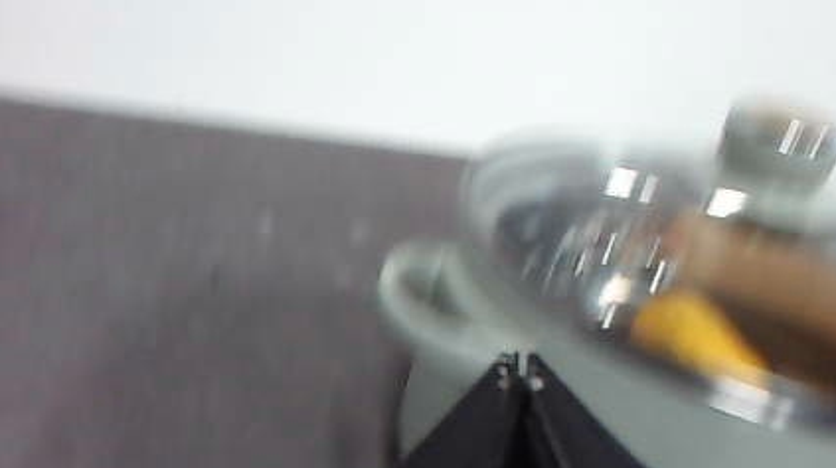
Right or left: which way to slide the gripper toward the corn at (702, 332)? Reply in plain English. Right!
How far in the gripper's pointing direction does the corn at (702, 332) lie beyond the fingertips? Reply in plain English. 9.2 in ahead.
